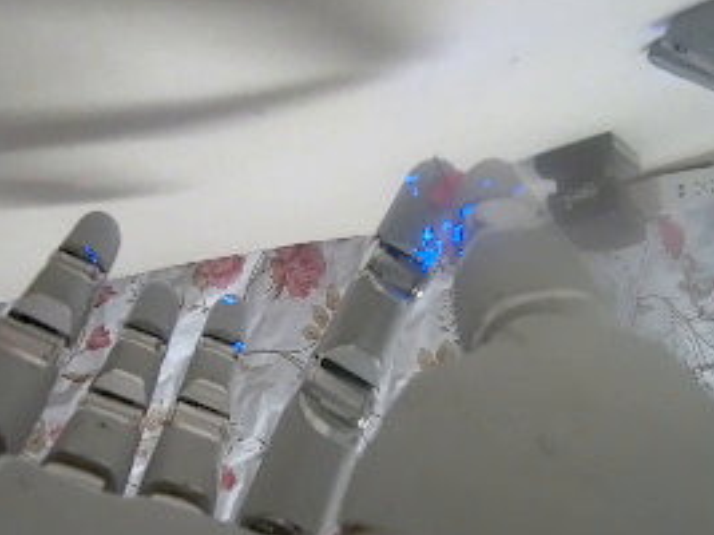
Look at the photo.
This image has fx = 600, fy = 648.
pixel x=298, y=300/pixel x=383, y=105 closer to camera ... pixel x=383, y=105
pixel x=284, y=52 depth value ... 5.4 in
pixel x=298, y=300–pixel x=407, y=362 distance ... 5.6 in
